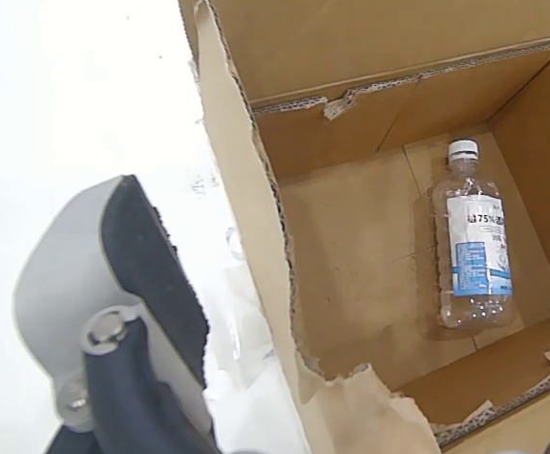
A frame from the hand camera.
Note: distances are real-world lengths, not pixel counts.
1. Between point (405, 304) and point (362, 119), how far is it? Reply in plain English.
I'd say 7.3 inches.
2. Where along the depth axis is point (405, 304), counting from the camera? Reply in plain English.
17.1 inches or so.
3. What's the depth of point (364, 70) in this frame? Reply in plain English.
Depth: 11.8 inches.
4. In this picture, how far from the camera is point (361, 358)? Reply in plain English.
I'd say 16.6 inches.
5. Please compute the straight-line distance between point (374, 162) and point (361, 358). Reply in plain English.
My estimate is 7.6 inches.
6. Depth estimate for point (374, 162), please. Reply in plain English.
Roughly 18.2 inches from the viewpoint.
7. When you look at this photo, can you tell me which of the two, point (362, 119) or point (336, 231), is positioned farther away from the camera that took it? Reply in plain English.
Looks like point (336, 231).
